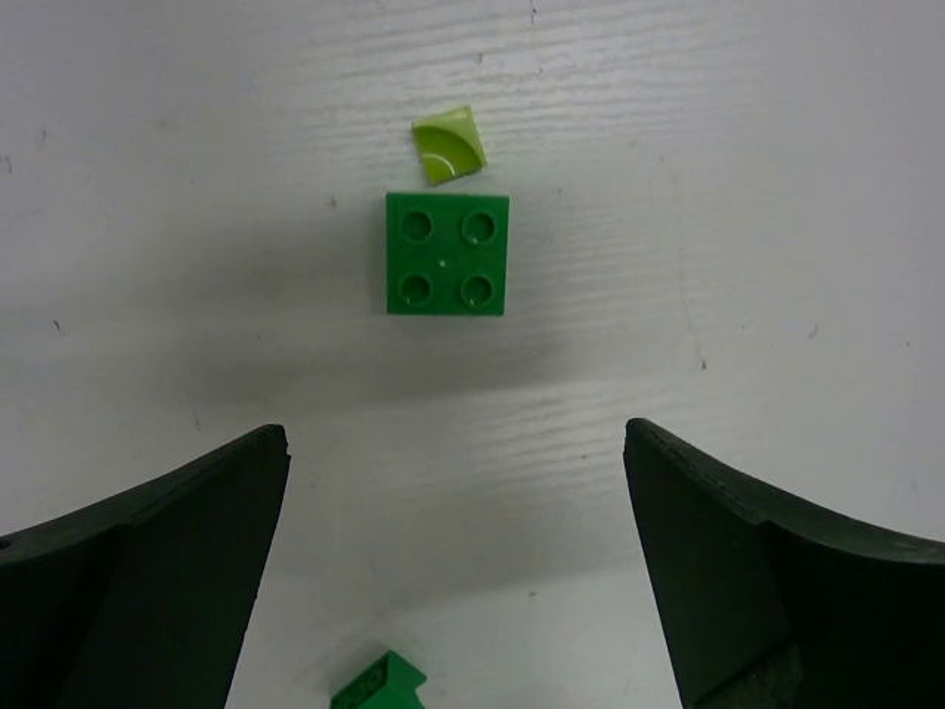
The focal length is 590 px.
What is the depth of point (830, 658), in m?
0.064
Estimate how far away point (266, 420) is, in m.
0.180
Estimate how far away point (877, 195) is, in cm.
17.6
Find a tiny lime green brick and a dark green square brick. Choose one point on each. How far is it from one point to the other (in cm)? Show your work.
Tiny lime green brick: pixel (448, 139), depth: about 15.1 cm
Dark green square brick: pixel (448, 240), depth: about 14.9 cm
Difference in the image plane: about 2.7 cm
Depth difference = 15.1 - 14.9 = 0.2 cm
Straight-line distance = sqrt(difference in the image plane^2 + depth difference^2) = sqrt(2.7^2 + 0.2^2) = 2.7 cm
